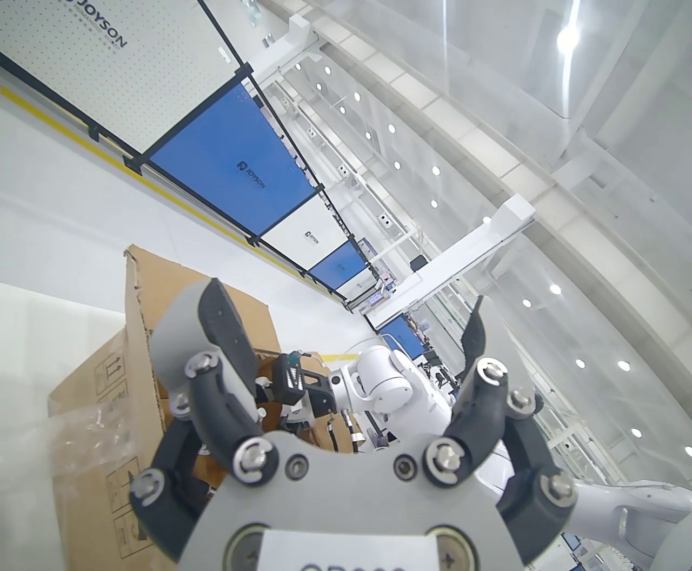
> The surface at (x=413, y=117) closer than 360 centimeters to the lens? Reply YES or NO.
NO
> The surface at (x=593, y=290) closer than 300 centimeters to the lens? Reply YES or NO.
NO
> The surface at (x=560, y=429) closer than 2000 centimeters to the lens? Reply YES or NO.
YES
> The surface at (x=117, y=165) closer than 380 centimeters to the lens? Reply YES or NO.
YES
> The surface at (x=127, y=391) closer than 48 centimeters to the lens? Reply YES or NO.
YES
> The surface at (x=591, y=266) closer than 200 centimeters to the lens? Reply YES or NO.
NO
